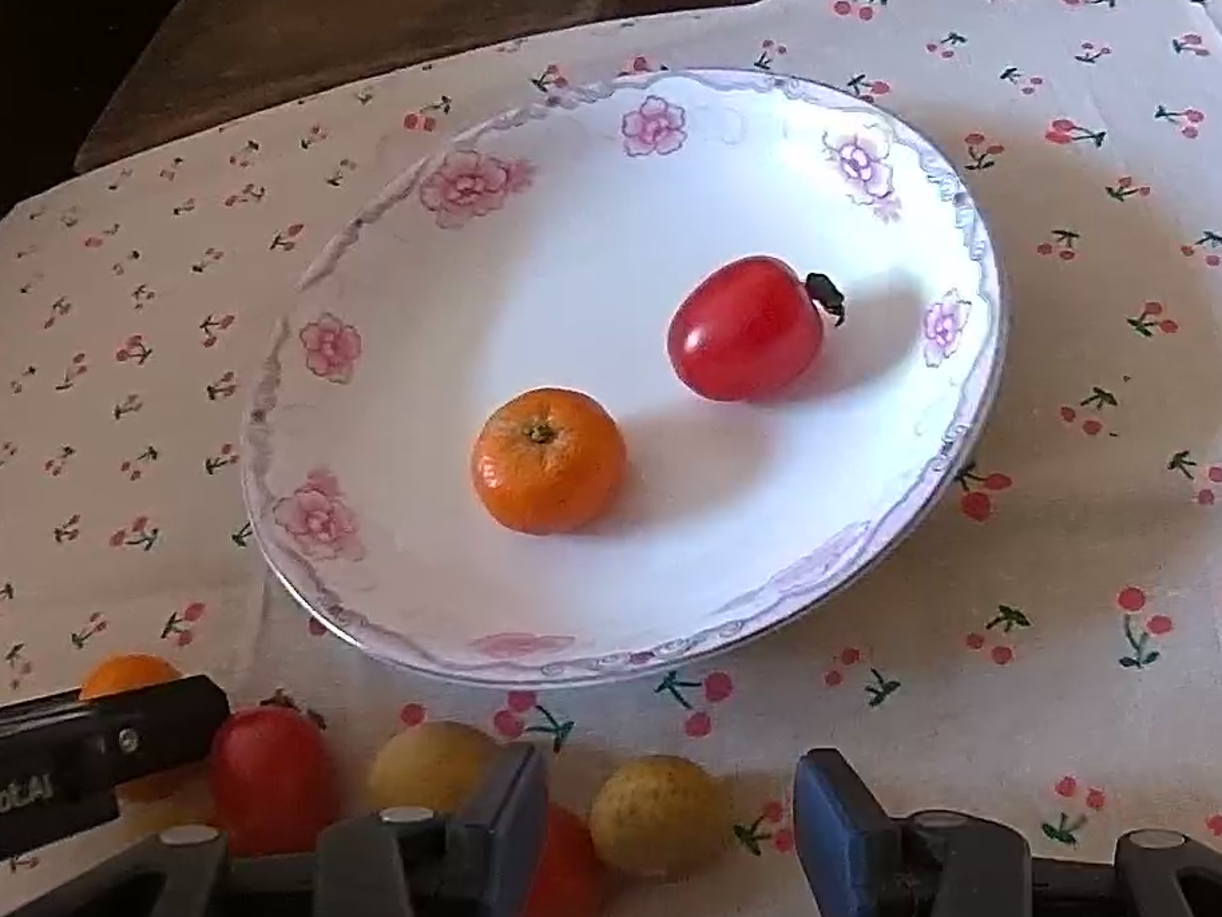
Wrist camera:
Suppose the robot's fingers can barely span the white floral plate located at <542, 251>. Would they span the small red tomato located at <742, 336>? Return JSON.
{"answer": "yes"}
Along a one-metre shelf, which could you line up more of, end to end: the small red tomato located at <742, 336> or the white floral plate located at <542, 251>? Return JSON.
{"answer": "the small red tomato"}
